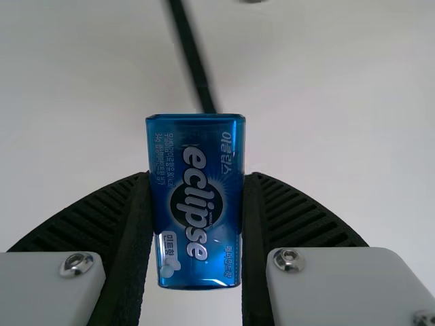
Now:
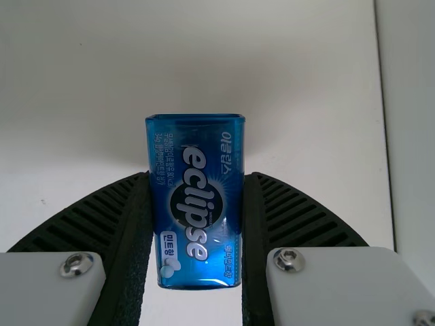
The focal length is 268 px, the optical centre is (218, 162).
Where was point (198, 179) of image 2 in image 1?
moved
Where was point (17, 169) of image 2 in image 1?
[314, 102]
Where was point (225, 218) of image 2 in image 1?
moved
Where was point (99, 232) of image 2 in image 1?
on the gripper
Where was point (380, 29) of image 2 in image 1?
out of view
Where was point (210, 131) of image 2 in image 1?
moved
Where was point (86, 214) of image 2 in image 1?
on the gripper
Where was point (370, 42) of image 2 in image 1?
out of view
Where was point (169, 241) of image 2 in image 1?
moved
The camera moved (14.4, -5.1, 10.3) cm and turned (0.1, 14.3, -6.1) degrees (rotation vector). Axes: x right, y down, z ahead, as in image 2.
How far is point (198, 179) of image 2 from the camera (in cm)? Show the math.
Same point in image 1: it moved, so can't triangulate
Depth ≈ 10.3 cm
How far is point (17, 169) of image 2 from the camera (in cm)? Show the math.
Same point in image 1: (314, 102)
Lens distortion: small
Without the rotation = (314, 102) rotated by (-0.1, -14.3, 6.1) degrees = (249, 112)
Disparity in x = 249 − 17 = 232 px
Pixels from centre = 249 − 218 = 31 px
Depth = (focal length × move right − pixels from centre × move ahead) / disparity = (268 × 14.4 − 31 × 10.3) / 232 = (3859.2 − 319.3) / 232 = 3539.9 / 232 = 15.3 cm
